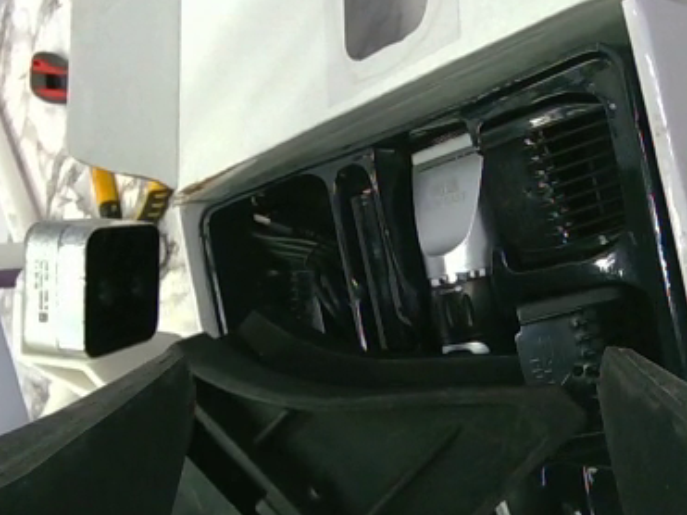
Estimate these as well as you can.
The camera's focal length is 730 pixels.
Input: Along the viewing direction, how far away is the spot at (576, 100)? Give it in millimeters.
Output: ~217 mm.
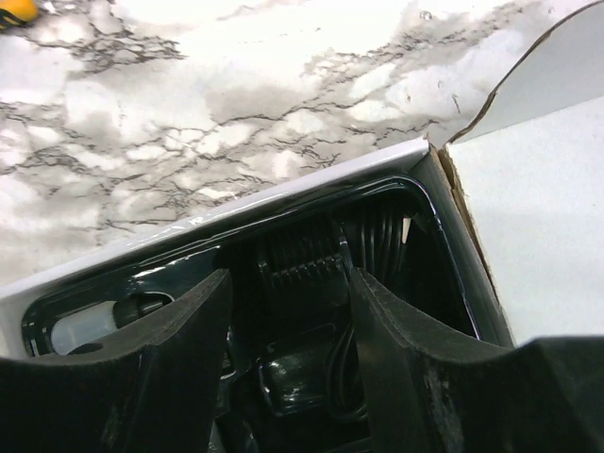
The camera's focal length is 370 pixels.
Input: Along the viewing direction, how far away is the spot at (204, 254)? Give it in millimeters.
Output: ~163 mm.
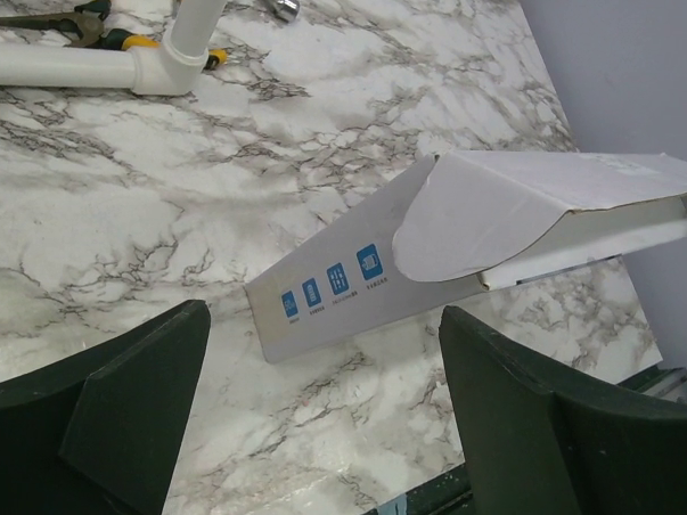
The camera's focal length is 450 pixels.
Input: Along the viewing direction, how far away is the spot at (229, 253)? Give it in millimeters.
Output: ~344 mm.
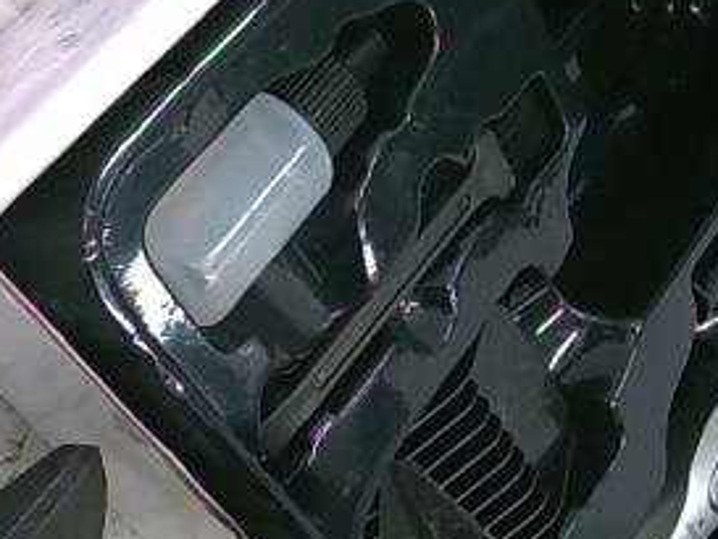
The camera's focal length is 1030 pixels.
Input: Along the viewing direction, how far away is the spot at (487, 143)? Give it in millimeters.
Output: ~177 mm.
